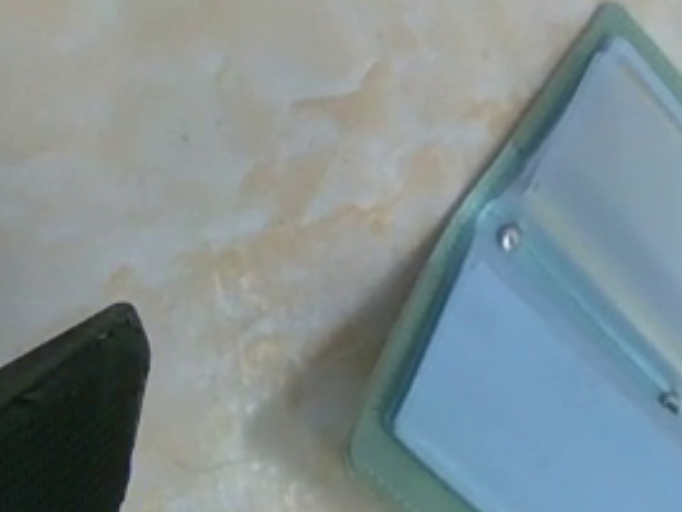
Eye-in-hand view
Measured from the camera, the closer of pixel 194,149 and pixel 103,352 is pixel 103,352.
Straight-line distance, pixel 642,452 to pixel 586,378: 0.026 metres.
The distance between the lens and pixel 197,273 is 0.250 metres.
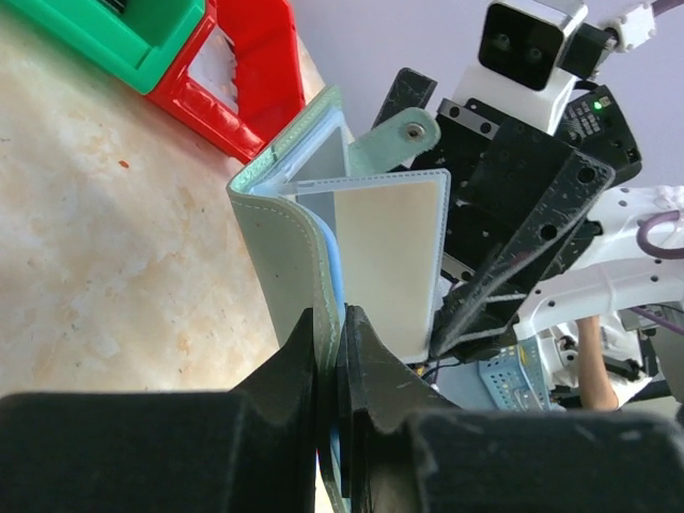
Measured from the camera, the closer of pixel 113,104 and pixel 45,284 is pixel 45,284.
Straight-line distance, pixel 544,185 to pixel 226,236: 0.241 metres.
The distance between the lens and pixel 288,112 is 0.400 metres.
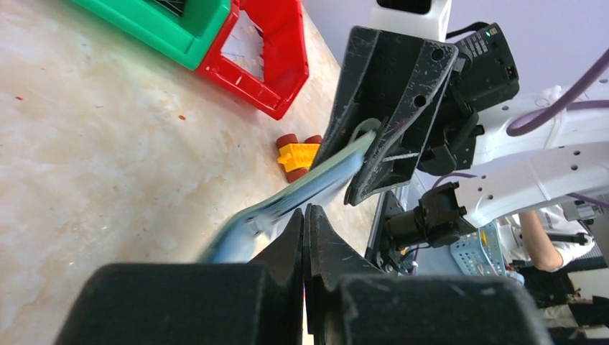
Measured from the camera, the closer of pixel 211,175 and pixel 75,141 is pixel 75,141.
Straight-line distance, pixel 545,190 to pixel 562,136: 0.113 metres.
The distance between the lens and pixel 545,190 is 0.407 metres.
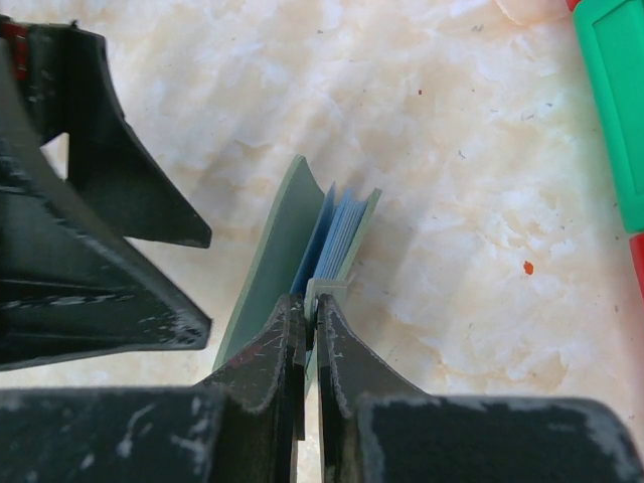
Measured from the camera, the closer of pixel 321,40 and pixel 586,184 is pixel 586,184.
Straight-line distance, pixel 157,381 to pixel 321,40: 0.245 metres.
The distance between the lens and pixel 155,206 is 0.237 metres.
